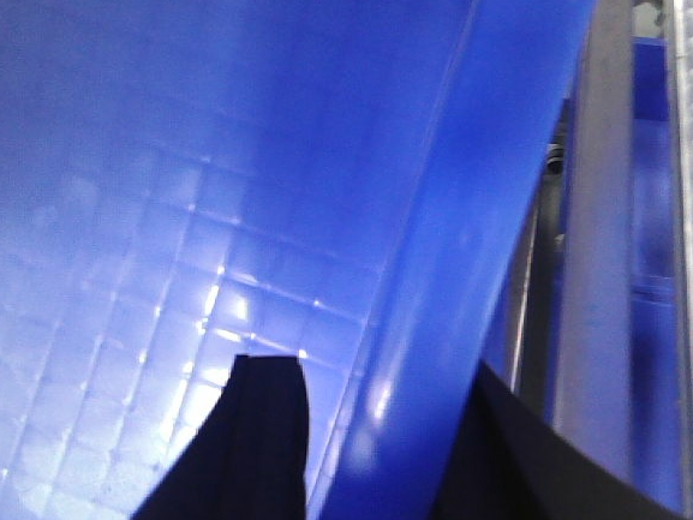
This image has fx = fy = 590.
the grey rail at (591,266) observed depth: 12.9 inches
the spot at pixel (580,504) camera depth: 2.7 inches
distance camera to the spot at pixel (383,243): 10.0 inches
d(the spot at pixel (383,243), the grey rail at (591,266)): 5.5 inches
